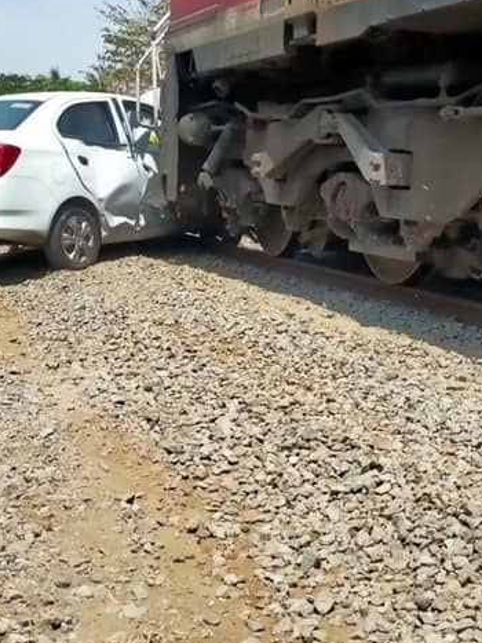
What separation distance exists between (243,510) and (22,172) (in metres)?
5.56

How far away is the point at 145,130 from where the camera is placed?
9792mm

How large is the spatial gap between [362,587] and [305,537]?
35 cm

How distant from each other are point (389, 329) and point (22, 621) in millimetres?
3340

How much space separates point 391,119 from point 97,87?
2976cm

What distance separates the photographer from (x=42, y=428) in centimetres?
418

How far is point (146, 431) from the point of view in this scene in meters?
4.11

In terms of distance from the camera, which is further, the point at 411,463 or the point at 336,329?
the point at 336,329

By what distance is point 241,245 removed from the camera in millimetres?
9793

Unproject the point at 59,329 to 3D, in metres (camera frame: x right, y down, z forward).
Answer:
(-1.32, 0.06, 6.21)

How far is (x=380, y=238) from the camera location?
6.15m

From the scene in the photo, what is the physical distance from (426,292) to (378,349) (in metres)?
1.36

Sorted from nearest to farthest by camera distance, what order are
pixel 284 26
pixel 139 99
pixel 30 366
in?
pixel 30 366 → pixel 284 26 → pixel 139 99

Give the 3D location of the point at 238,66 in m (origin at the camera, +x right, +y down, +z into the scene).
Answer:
(-0.02, -2.31, 7.47)

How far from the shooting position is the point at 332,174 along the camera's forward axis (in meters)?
6.77

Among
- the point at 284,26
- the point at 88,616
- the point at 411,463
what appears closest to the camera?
the point at 88,616

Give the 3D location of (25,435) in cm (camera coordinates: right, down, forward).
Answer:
(-103, 55, 411)

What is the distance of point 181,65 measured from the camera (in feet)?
28.7

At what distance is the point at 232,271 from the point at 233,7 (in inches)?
97.7

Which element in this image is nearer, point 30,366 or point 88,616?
point 88,616

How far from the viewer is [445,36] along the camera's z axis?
18.2 ft

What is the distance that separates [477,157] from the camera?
508 cm
